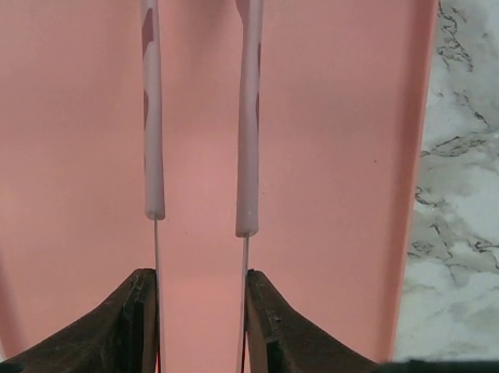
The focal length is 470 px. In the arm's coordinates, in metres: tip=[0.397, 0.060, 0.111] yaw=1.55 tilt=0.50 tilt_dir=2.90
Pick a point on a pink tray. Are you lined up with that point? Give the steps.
Pink tray: at (19, 32)
Going straight down, the gripper lands at: (186, 189)
Gap right in the picture ~ -0.068 m
Gap up in the picture ~ 0.074 m
Picture right, in the arm's axes = (cos(yaw), sin(yaw)) = (cos(1.55), sin(1.55)) = (0.021, 1.000)
Picture up, in the arm's axes = (-sin(yaw), cos(yaw)) = (-1.000, 0.021)
Move = gap right * picture right + gap up * picture up = -0.068 * (0.021, 1.000) + 0.074 * (-1.000, 0.021) = (-0.075, -0.066) m
New position = tip + move = (0.397, 0.060) + (-0.075, -0.066) = (0.322, -0.006) m
Distance to move = sqrt((-0.075)**2 + (-0.066)**2) = 0.100 m
Lined up (within 0.02 m)? 0.100 >= 0.02, so no
